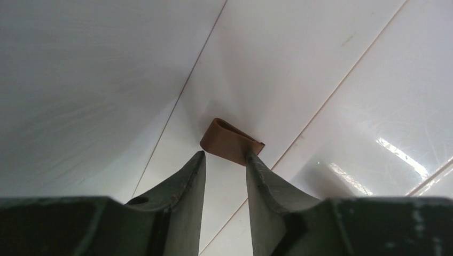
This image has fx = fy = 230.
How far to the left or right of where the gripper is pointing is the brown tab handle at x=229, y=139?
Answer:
0.1 inches right
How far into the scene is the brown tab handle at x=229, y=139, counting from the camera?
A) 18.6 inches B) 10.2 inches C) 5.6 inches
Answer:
C
